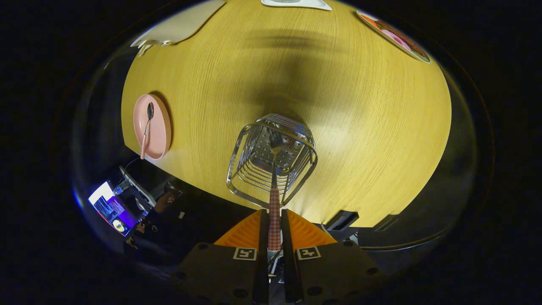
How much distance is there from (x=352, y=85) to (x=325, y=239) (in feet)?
0.71

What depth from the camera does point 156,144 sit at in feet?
0.97

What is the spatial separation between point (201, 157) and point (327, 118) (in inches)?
10.61

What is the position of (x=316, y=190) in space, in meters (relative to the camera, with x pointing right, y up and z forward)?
(0.085, -0.074, 0.260)

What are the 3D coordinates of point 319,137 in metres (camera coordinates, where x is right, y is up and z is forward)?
(0.071, 0.036, 0.207)

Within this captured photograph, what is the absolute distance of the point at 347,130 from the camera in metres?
0.19

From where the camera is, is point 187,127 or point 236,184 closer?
point 187,127

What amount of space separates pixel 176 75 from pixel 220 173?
289 millimetres

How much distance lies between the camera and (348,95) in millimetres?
162

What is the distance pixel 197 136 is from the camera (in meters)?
0.26

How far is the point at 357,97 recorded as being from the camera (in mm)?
159

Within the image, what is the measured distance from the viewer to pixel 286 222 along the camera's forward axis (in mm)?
111

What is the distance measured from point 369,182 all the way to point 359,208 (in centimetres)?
8.9

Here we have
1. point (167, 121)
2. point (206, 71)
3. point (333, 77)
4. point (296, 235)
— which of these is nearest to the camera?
point (296, 235)

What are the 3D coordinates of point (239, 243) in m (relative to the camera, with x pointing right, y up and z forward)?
(-0.025, -0.069, 0.078)

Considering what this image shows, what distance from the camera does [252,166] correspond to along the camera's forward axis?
0.26m

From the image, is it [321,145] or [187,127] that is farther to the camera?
[187,127]

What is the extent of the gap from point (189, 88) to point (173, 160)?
9.14 inches

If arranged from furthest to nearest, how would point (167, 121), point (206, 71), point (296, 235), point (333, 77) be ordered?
point (167, 121), point (206, 71), point (333, 77), point (296, 235)

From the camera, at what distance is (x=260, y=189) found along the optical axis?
0.28 meters

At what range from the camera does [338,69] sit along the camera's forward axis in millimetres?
145

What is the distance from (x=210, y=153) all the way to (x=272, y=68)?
0.22 meters

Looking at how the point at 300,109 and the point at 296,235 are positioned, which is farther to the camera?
the point at 300,109
